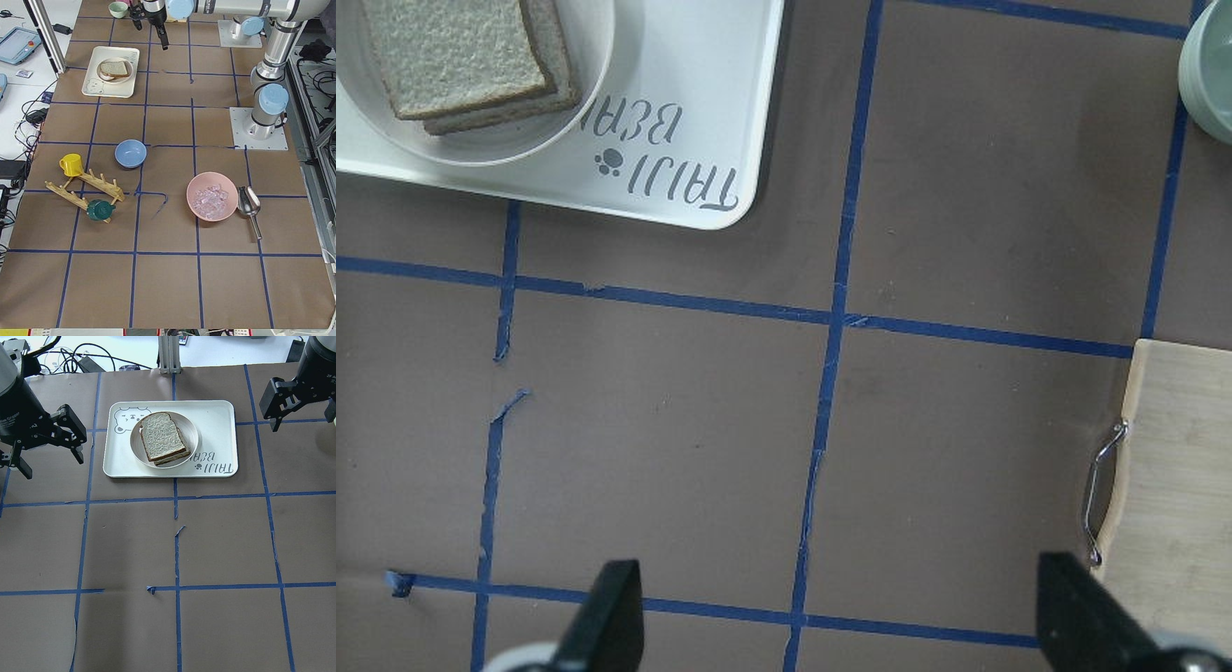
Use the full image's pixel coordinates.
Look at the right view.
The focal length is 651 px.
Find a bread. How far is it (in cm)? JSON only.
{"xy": [447, 49], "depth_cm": 41.9}
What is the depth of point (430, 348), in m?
0.477
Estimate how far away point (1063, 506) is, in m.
0.503
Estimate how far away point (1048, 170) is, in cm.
47.8
